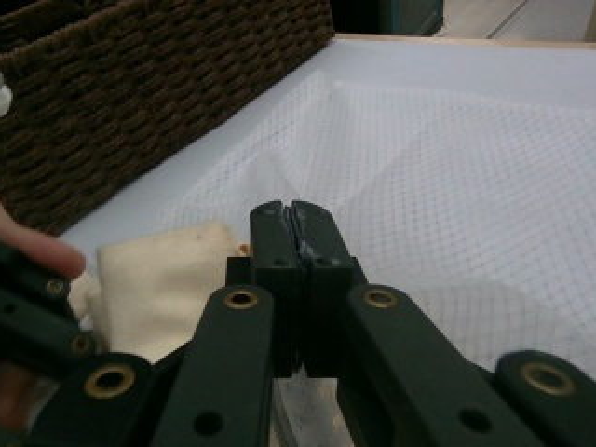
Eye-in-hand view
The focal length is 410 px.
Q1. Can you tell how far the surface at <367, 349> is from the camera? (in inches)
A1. Approximately 2.6 inches.

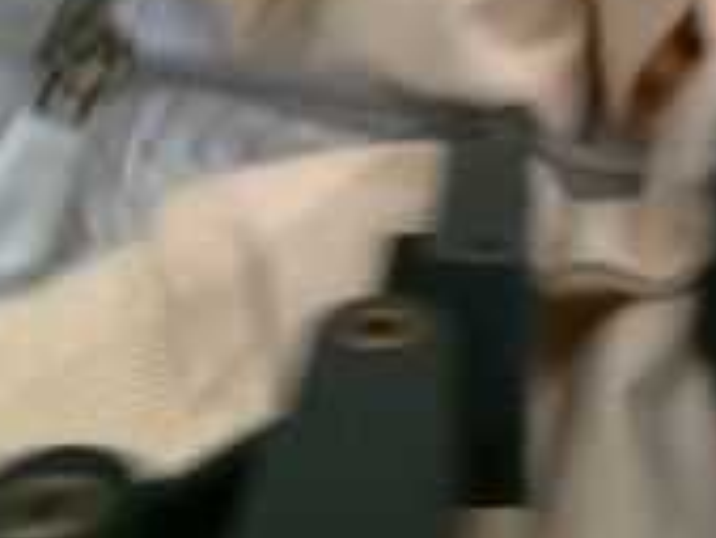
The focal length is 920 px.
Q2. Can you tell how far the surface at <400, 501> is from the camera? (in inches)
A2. Approximately 2.3 inches.

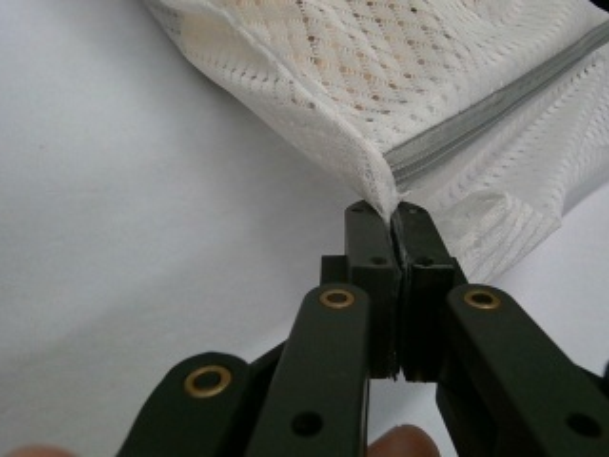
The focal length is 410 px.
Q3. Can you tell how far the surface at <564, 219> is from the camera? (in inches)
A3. Approximately 7.9 inches.

